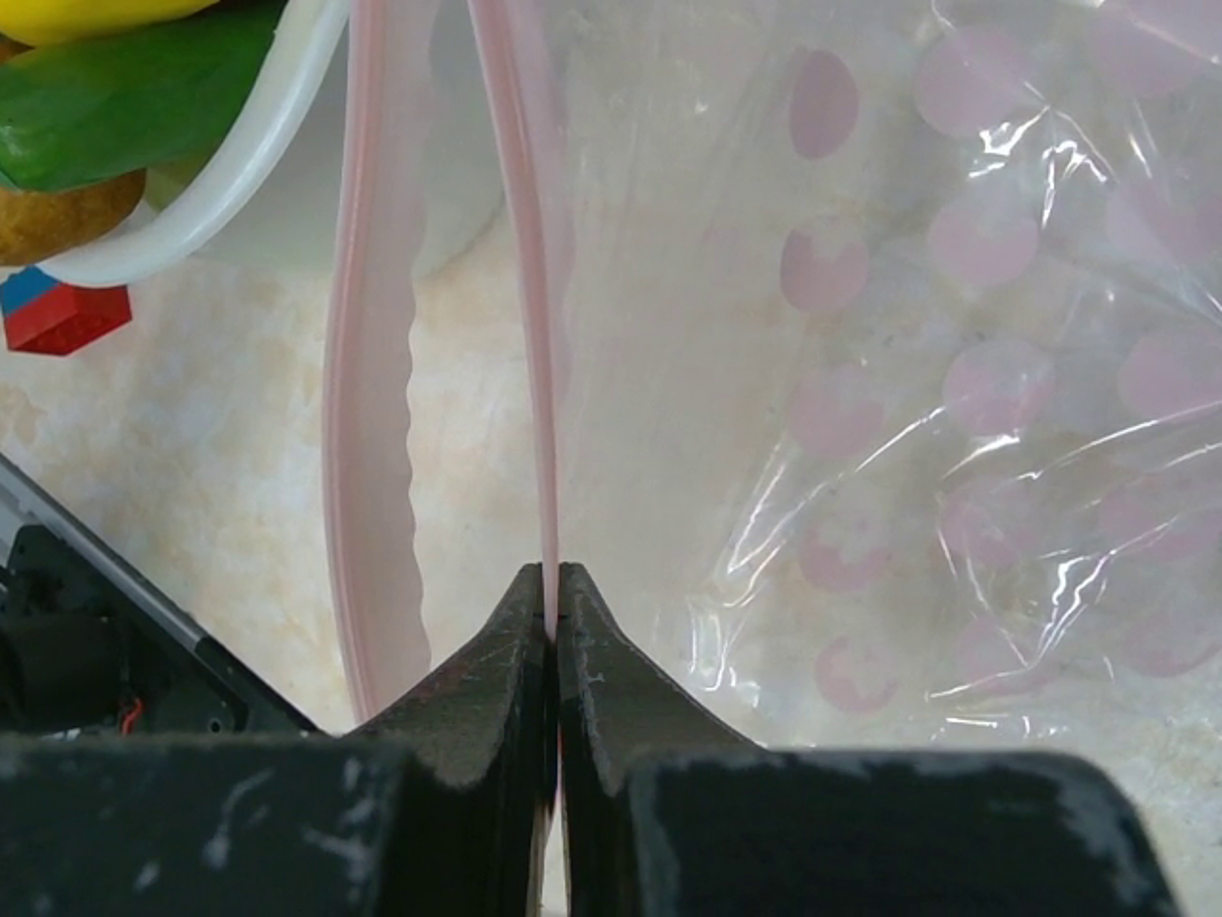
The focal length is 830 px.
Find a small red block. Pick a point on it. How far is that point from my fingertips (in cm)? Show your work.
Where the fingertips would meet: pixel (555, 578), depth: about 14.9 cm
Small red block: pixel (73, 314), depth: about 42.5 cm
Forward = object depth - fingertip depth = 42.5 - 14.9 = 27.6 cm
Right of the fingertips: about -25.7 cm
Down from the fingertips: about -9.8 cm
Total distance = sqrt(forward^2 + right^2 + down^2) = sqrt(27.6^2 + (-25.7)^2 + (-9.8)^2) = 39.0 cm
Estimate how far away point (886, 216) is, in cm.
27.8
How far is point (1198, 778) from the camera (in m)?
0.241
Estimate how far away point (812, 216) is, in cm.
28.9
